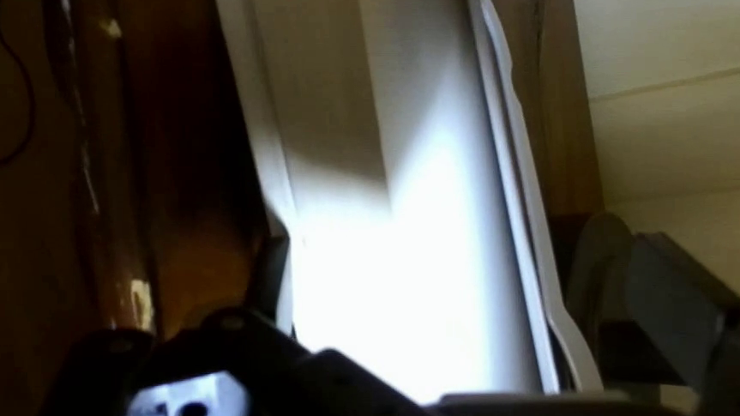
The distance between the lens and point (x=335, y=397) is 89 mm.
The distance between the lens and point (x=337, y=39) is 146 mm.
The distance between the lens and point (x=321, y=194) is 156 mm.
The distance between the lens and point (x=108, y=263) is 149 mm.
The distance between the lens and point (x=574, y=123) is 415 mm.
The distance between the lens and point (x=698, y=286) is 134 mm.
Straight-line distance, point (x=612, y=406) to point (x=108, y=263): 113 mm.
